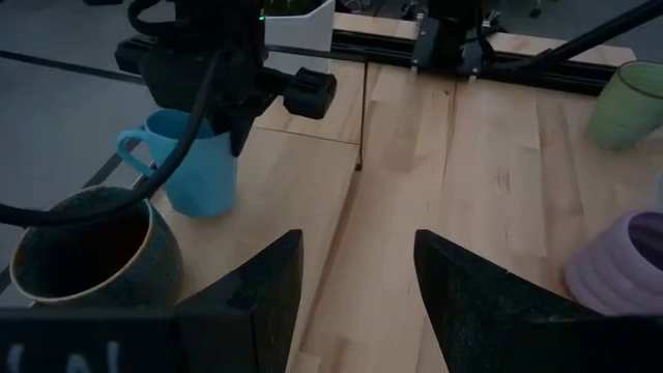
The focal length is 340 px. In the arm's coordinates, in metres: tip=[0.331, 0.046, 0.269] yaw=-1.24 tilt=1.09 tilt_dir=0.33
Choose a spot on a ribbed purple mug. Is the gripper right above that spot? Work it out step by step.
Ribbed purple mug: at (613, 273)
Spot straight below the gripper: below the picture
Gap right in the picture ≈ 0.252 m
Gap up in the picture ≈ 0.093 m
Picture right, in the arm's axes = (cos(yaw), sin(yaw)) = (cos(-1.24), sin(-1.24)) = (0.325, -0.946)
Picture up, in the arm's axes = (-sin(yaw), cos(yaw)) = (0.946, 0.325)
Move = gap right × picture right + gap up × picture up = 0.252 × (0.325, -0.946) + 0.093 × (0.946, 0.325) = (0.170, -0.208) m
Goal = tip + move = (0.331, 0.046) + (0.170, -0.208) = (0.501, -0.162) m
Distance to move = √(0.170² + (-0.208)²) = 0.269 m
Lined up (within 0.02 m)? 0.269 ≥ 0.02, so no
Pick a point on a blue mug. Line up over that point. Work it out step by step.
Blue mug: at (199, 187)
Spot straight below the gripper: below the picture
Gap right in the picture ≈ -0.147 m
Gap up in the picture ≈ 0.169 m
Picture right, in the arm's axes = (cos(yaw), sin(yaw)) = (cos(-1.24), sin(-1.24)) = (0.325, -0.946)
Picture up, in the arm's axes = (-sin(yaw), cos(yaw)) = (0.946, 0.325)
Move = gap right × picture right + gap up × picture up = -0.147 × (0.325, -0.946) + 0.169 × (0.946, 0.325) = (0.112, 0.194) m
Goal = tip + move = (0.331, 0.046) + (0.112, 0.194) = (0.443, 0.240) m
Distance to move = √(0.112² + 0.194²) = 0.224 m
Lined up before moving (within 0.02 m)? 0.224 ≥ 0.02, so no
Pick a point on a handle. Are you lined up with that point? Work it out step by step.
Handle: at (139, 136)
Spot straight below the gripper: below the picture
Gap right in the picture ≈ -0.177 m
Gap up in the picture ≈ 0.164 m
Picture right, in the arm's axes = (cos(yaw), sin(yaw)) = (cos(-1.24), sin(-1.24)) = (0.325, -0.946)
Picture up, in the arm's axes = (-sin(yaw), cos(yaw)) = (0.946, 0.325)
Move = gap right × picture right + gap up × picture up = -0.177 × (0.325, -0.946) + 0.164 × (0.946, 0.325) = (0.098, 0.221) m
Goal = tip + move = (0.331, 0.046) + (0.098, 0.221) = (0.429, 0.267) m
Distance to move = √(0.098² + 0.221²) = 0.242 m
Lined up (within 0.02 m)? 0.242 ≥ 0.02, so no
